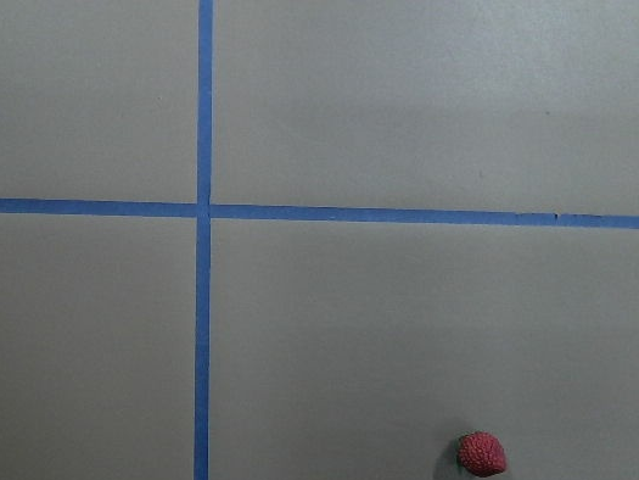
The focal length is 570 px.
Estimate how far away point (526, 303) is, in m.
0.422
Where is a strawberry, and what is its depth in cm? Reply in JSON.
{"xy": [481, 451], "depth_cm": 38.8}
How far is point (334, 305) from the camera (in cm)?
40.7
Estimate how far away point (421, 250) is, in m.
0.415
